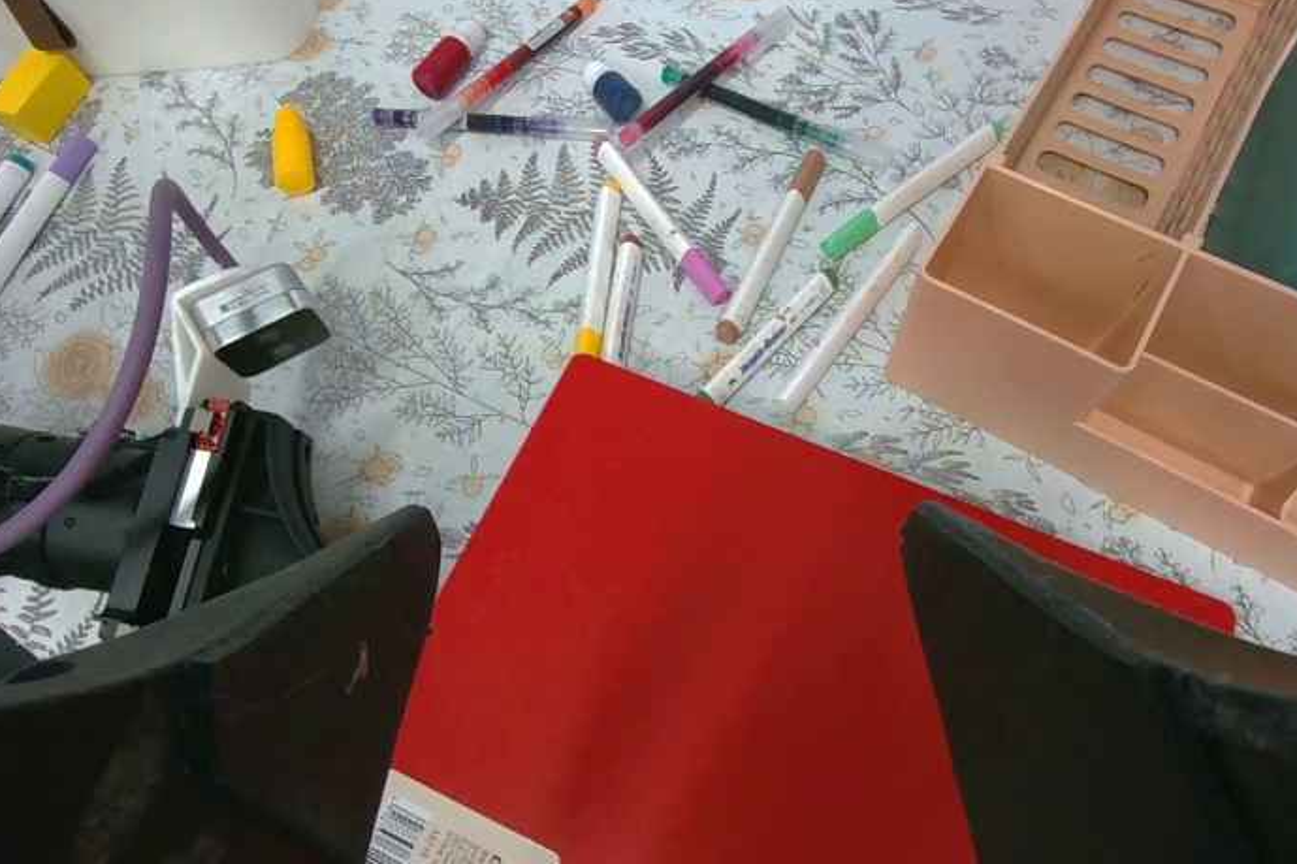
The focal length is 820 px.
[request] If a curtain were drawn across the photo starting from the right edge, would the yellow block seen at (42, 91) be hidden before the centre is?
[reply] no
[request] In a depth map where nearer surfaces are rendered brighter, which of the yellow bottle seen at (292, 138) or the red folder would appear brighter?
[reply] the red folder
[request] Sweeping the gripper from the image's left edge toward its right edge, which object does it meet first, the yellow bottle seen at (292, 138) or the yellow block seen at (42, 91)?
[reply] the yellow block
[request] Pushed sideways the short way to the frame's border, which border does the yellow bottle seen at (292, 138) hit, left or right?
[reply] left
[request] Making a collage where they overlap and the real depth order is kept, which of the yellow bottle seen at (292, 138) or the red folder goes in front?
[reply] the red folder
